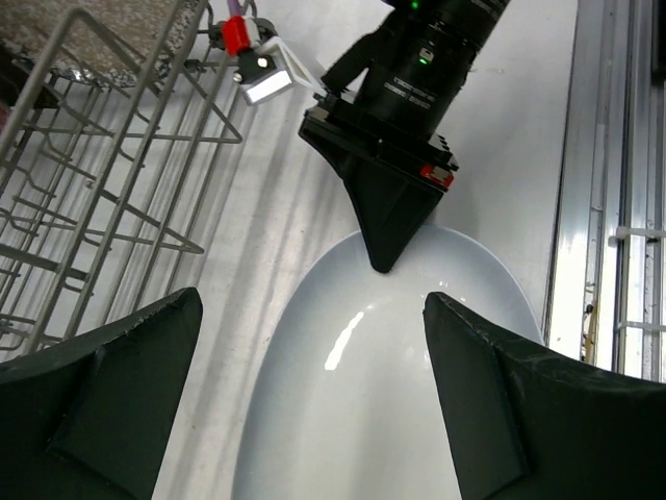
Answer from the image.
<question>Looking at this photo, is the plate at (x=364, y=418) farther from the camera than the point at (x=218, y=343)?
A) Yes B) No</question>
<answer>B)</answer>
<question>If I drew a straight line from the plate at (x=364, y=418) to the point at (x=572, y=236), how long would it be?
A) 12.0 cm B) 20.1 cm C) 33.8 cm</question>
<answer>B)</answer>
<question>depth of the point at (x=572, y=236)
A) 18.0 cm B) 29.6 cm</question>
<answer>B)</answer>
<question>What's the distance to the point at (x=547, y=470) from the camera position?
A) 6.8 cm B) 20.9 cm C) 12.0 cm D) 3.9 cm</question>
<answer>A)</answer>
<question>Which is more close to camera, the point at (x=52, y=459) or the point at (x=647, y=289)?
A) the point at (x=647, y=289) B) the point at (x=52, y=459)</question>
<answer>B)</answer>
